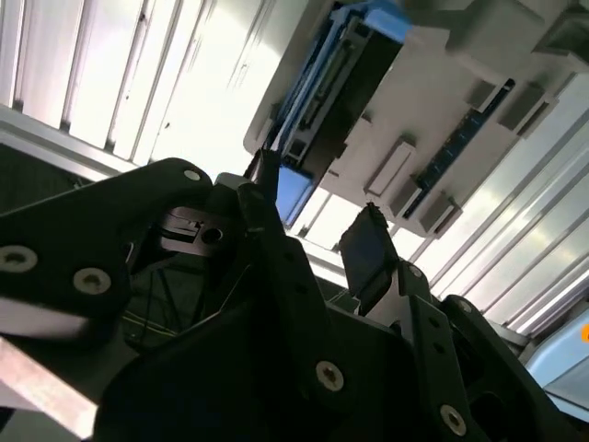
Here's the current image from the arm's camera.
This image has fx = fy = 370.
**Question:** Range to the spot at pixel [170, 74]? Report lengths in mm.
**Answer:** The camera is 294 mm from the spot at pixel [170, 74].

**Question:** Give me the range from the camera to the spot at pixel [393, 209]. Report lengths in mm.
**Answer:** The depth is 332 mm.

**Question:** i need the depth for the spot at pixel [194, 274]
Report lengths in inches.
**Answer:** Estimated at 54.0 in.

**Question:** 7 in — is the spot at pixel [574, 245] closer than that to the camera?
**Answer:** No

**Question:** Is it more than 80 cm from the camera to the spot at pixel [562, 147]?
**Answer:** No

